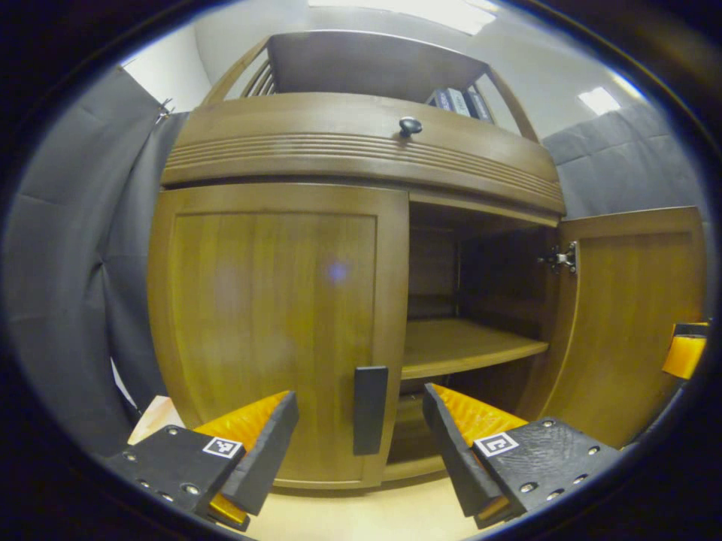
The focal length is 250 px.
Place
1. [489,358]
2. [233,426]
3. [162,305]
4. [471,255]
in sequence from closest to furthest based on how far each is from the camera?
[233,426] → [162,305] → [489,358] → [471,255]

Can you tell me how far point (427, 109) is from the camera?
0.250 m

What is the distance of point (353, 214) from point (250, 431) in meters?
0.220

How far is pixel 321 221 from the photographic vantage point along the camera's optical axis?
227 mm

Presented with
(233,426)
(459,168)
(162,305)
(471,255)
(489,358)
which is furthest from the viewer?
(471,255)

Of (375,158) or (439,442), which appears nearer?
(439,442)

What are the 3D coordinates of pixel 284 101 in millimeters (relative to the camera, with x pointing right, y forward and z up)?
(-96, 220, 244)

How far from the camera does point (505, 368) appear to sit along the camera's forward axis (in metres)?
0.409

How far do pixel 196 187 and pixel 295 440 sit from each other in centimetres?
36.7

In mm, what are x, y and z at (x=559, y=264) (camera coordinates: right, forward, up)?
(327, 293, 11)

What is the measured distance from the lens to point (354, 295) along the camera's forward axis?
236 millimetres

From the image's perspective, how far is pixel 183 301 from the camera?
0.202 metres

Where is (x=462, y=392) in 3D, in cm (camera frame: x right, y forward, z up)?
(29.2, 56.1, -39.8)

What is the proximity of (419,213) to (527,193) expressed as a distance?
0.171 m

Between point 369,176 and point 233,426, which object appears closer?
point 233,426

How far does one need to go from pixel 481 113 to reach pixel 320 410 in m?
0.721

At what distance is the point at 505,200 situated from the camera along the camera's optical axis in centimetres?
26.7

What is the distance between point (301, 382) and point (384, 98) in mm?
412

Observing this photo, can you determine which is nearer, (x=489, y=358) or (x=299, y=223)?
(x=299, y=223)

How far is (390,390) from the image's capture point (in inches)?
9.69

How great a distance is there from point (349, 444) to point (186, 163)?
0.452 m

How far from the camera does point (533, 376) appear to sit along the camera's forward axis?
0.318m

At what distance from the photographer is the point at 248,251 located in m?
0.215
